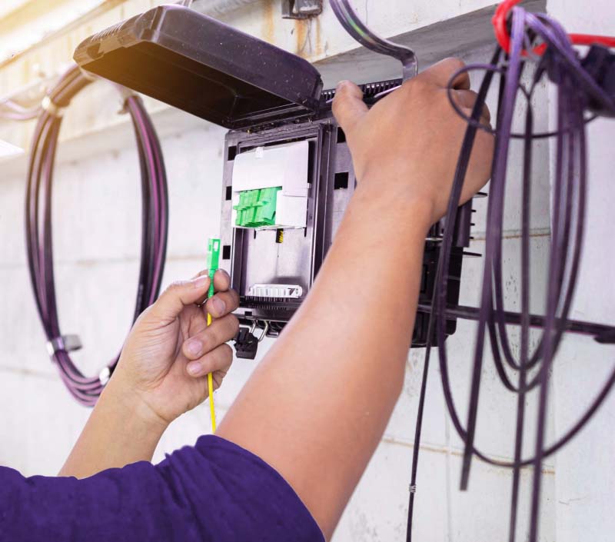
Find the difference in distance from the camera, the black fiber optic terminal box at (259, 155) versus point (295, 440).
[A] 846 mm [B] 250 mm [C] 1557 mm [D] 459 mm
[B] 250 mm
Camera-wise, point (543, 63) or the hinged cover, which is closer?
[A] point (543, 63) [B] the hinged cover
[A] point (543, 63)
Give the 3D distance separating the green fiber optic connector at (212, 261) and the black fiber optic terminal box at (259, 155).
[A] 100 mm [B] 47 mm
[A] 100 mm
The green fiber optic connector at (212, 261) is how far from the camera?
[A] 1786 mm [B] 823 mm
[B] 823 mm
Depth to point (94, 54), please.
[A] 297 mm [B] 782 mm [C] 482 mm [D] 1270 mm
[B] 782 mm
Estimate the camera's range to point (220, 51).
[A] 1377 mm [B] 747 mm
[B] 747 mm
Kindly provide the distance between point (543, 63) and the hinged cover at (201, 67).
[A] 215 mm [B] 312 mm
[B] 312 mm
